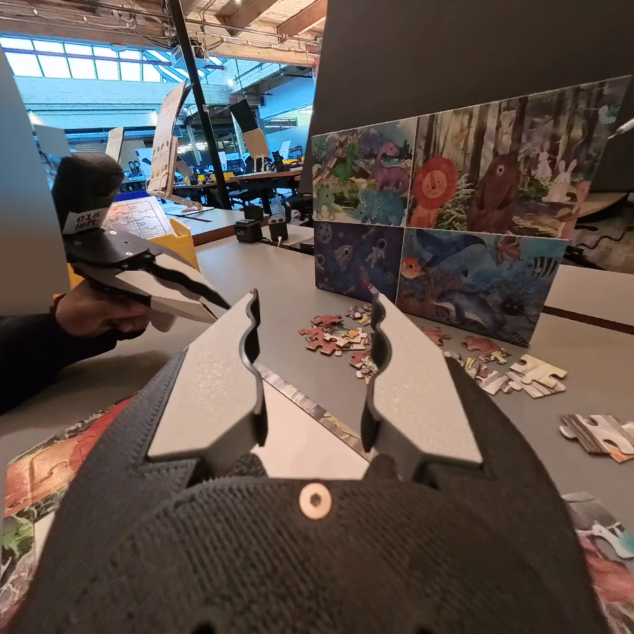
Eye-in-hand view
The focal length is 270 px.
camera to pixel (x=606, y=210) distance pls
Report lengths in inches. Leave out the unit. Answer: 57.4
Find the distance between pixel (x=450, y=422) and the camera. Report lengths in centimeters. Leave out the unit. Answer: 6.8
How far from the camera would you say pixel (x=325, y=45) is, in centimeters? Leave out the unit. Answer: 40.6
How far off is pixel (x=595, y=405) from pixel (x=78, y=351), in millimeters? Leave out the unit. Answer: 497
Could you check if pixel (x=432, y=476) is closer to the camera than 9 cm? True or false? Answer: true
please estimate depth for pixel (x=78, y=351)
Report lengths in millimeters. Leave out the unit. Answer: 295
